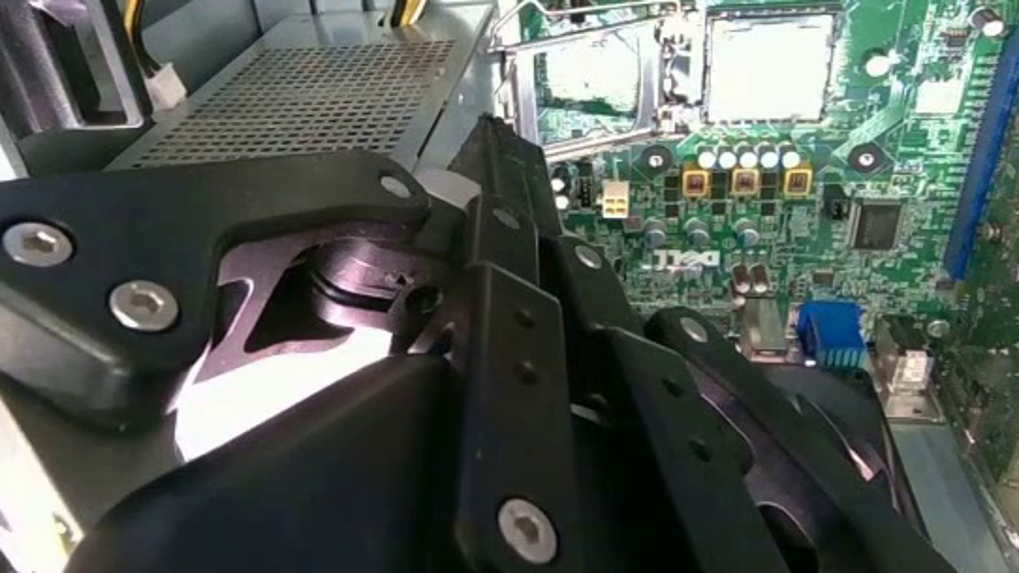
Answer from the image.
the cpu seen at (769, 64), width About 40 millimetres
